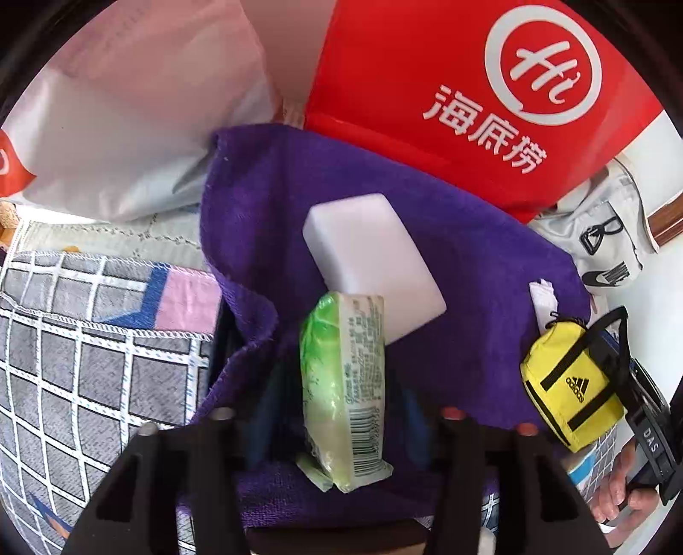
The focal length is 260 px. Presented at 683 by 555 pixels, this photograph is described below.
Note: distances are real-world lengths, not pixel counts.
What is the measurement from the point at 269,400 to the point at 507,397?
18.3 cm

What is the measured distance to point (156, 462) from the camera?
1.93 inches

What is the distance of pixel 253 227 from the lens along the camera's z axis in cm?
11.5

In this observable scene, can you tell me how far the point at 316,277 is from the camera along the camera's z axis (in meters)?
0.149

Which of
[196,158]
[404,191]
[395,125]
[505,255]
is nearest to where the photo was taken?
[196,158]

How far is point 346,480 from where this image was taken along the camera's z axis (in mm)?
75

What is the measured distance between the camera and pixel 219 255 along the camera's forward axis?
10.3cm

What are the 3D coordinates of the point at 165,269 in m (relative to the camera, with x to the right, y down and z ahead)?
(-0.100, -0.016, 0.129)

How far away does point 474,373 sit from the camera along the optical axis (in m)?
0.163

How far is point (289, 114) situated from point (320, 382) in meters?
0.165

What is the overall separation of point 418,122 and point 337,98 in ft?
0.166

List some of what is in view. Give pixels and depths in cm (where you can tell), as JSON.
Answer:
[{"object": "white plastic bag", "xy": [128, 120]}, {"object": "grey checked blanket", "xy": [86, 350]}, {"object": "green tissue pack", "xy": [342, 384], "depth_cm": 8.4}, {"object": "purple towel", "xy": [470, 256], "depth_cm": 19.0}, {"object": "red paper bag", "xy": [448, 94], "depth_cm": 10.4}, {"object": "white sponge block", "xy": [372, 261], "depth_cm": 13.0}]

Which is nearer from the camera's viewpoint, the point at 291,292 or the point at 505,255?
the point at 291,292

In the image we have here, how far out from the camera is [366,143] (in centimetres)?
15.2

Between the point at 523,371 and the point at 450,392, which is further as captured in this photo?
the point at 523,371

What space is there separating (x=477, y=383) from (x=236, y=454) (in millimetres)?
163

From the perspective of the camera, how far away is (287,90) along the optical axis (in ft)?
0.434

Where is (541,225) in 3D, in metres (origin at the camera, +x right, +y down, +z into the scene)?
(0.239, -0.083, 0.230)
